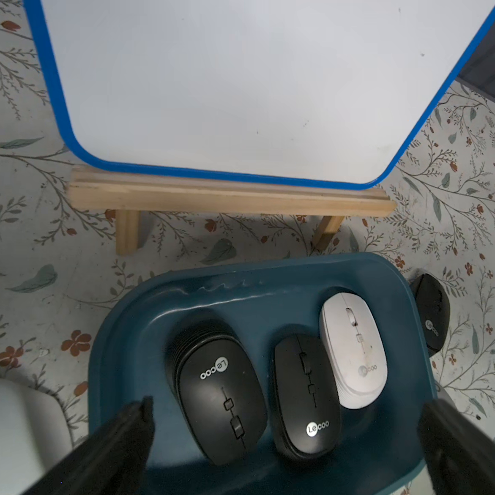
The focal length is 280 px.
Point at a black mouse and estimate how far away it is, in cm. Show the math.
Pixel: (220, 391)
Edge pixels: (190, 327), (245, 452)
Size in pixels = √((245 − 190)² + (452 − 327)²) = 137 px
True size ≈ 9.6 cm
Distance = focal length × true size ÷ size in pixels = 280 × 9.6 ÷ 137 = 19.6 cm
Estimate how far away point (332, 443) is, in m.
0.229
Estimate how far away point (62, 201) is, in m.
0.216
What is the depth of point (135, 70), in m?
0.125
